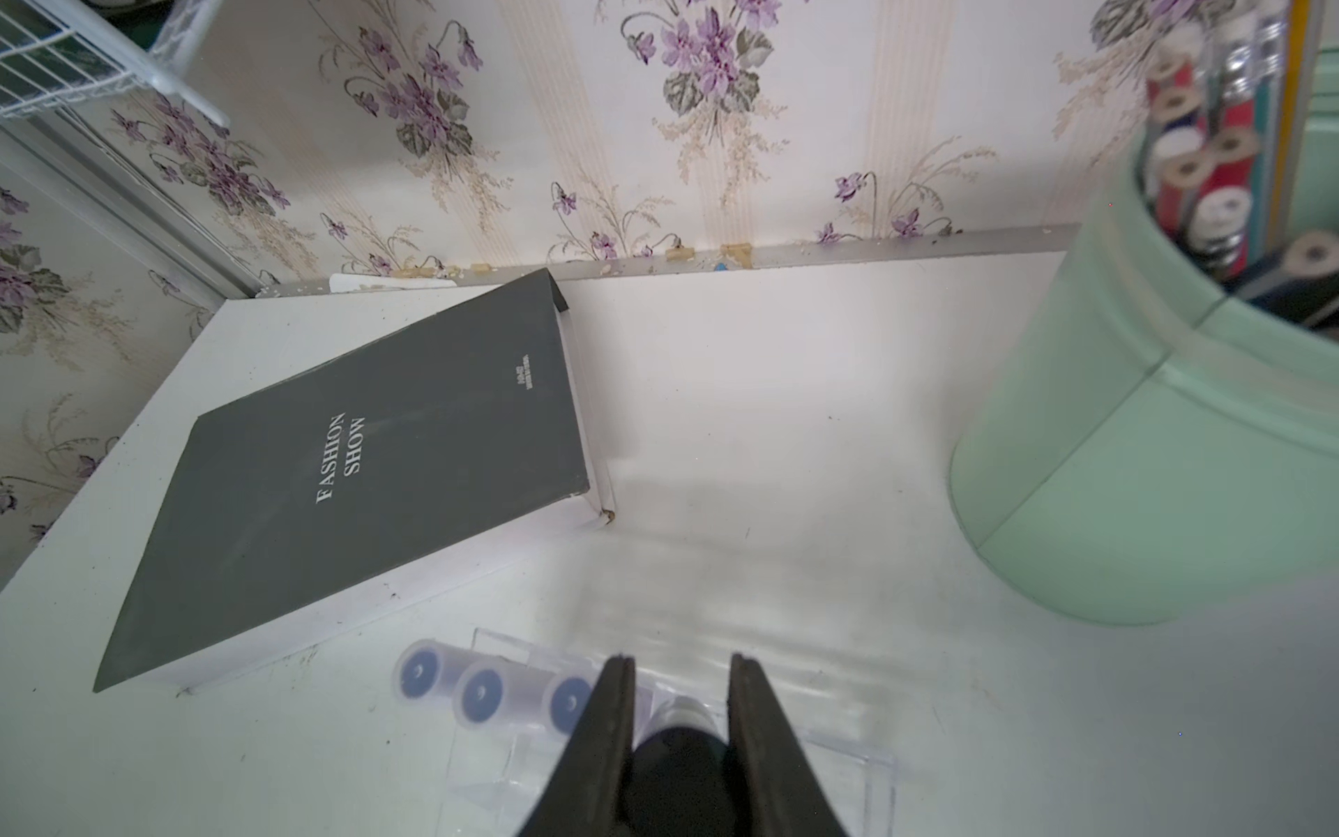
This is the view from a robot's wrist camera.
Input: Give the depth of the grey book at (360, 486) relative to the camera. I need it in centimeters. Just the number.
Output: 26.4
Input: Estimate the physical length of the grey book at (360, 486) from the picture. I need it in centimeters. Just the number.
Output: 27.2
